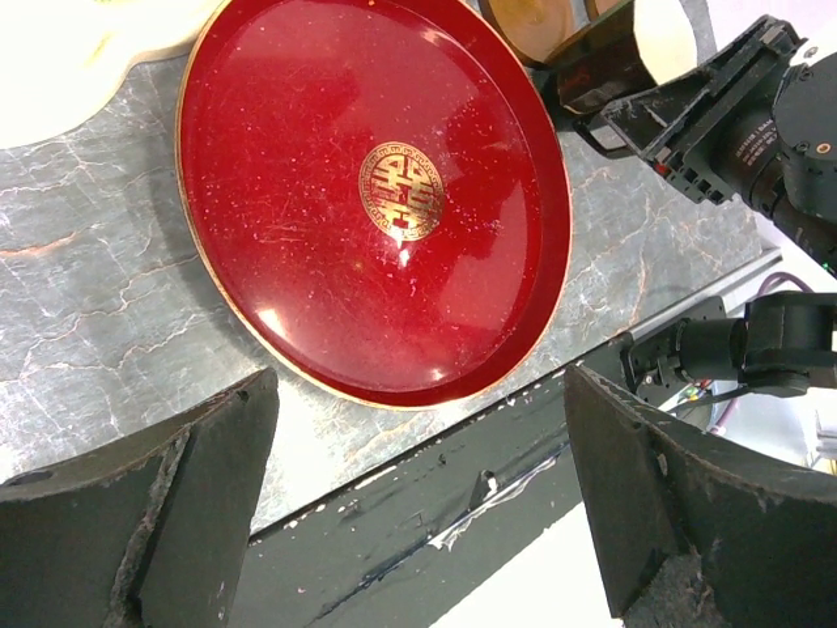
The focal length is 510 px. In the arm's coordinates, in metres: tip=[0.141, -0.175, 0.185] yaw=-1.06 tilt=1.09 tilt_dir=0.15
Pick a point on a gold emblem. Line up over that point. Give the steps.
Gold emblem: pixel (402, 190)
Where the gripper would land: (248, 378)
Gap right in the image ≈ 0.100 m
Gap up in the image ≈ 0.131 m
Image right, in the arm's axes = (cos(yaw), sin(yaw)) = (cos(-1.06), sin(-1.06)) = (0.489, -0.872)
Image up, in the arm's axes = (-sin(yaw), cos(yaw)) = (0.872, 0.489)
Move = gap right * image right + gap up * image up = 0.100 * (0.489, -0.872) + 0.131 * (0.872, 0.489) = (0.163, -0.023) m
Target = tip + move = (0.141, -0.175) + (0.163, -0.023) = (0.304, -0.198) m
Length of the move = sqrt(0.163^2 + (-0.023)^2) = 0.165 m
Lined up before moving (within 0.02 m)? 0.165 >= 0.02, so no
